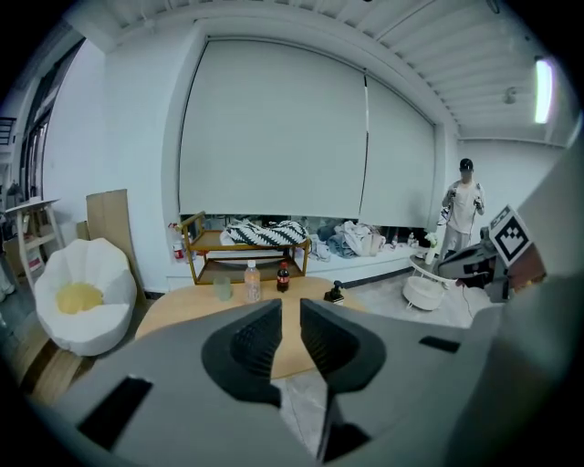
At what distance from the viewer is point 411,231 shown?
188.1 cm

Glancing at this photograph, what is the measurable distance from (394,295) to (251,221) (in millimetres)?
1739

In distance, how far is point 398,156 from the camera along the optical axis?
1.323 meters

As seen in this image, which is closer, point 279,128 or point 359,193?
point 279,128

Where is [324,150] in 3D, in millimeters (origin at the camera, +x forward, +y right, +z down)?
(1106, 294, -751)

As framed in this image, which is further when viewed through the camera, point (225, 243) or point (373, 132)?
point (373, 132)

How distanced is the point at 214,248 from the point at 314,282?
582 millimetres

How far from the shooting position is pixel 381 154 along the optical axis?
125.9cm

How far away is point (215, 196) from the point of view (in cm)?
100.7

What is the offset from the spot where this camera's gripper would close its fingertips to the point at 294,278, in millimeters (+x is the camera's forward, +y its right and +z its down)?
(703, 9, 219)

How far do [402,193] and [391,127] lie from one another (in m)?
0.856

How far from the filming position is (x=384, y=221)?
1526mm

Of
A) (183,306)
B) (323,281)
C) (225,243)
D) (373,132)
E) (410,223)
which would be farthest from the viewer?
(410,223)

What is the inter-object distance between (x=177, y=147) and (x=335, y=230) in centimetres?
167.9

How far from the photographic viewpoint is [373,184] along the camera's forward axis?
4.393 feet

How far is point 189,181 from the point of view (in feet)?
3.003

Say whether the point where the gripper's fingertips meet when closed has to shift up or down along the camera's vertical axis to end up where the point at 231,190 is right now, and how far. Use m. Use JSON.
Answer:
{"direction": "up", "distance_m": 0.403}

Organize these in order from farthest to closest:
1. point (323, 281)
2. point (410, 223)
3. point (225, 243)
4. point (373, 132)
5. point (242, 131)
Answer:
point (410, 223) → point (373, 132) → point (242, 131) → point (323, 281) → point (225, 243)

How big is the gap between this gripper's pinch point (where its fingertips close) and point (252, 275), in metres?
0.453

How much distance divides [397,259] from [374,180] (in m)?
1.060

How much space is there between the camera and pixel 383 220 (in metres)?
1.517

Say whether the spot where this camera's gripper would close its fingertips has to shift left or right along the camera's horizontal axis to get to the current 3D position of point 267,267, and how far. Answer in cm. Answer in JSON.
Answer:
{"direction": "left", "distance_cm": 17.3}

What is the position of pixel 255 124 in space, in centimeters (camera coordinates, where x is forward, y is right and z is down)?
(91.0, -28.9, -87.2)

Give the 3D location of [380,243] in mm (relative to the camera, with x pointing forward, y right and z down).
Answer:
(1329, 948, 99)

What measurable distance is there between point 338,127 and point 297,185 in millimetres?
711

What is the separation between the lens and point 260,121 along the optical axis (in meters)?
0.913

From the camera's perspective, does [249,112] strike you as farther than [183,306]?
Yes
